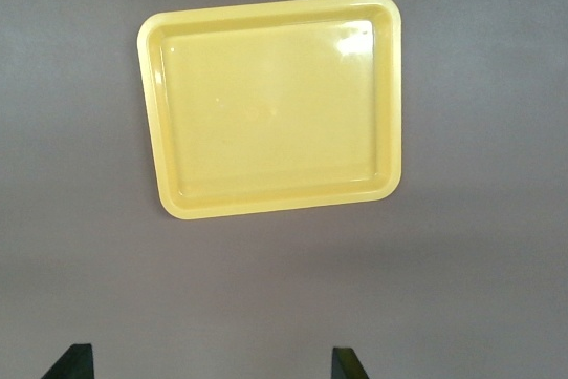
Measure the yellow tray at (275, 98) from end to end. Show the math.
Real size ≈ 33.3 cm
Endpoints: (149, 118), (400, 93)
Size in pixels = √((400 - 149)² + (118 - 93)²) = 252 px
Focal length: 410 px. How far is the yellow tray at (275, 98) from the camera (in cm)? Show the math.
Depth = focal length · real size / size in pixels = 410 · 33.3 / 252 = 54.2 cm
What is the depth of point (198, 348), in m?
0.64
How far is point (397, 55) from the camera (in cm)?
52.5
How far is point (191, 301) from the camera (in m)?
0.62
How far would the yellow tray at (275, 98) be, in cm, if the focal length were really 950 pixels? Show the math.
Depth = focal length · real size / size in pixels = 950 · 33.3 / 252 = 125.5 cm
